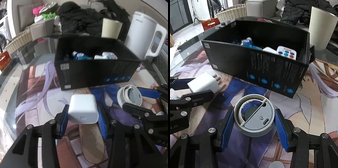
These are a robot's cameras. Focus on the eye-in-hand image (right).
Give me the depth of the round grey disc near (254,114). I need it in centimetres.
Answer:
11.3 cm
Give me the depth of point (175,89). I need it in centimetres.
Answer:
12.5 cm
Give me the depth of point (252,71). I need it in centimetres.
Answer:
14.9 cm
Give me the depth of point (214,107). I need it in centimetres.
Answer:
15.0 cm
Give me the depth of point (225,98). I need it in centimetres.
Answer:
15.9 cm
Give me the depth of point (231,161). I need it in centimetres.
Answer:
9.8 cm
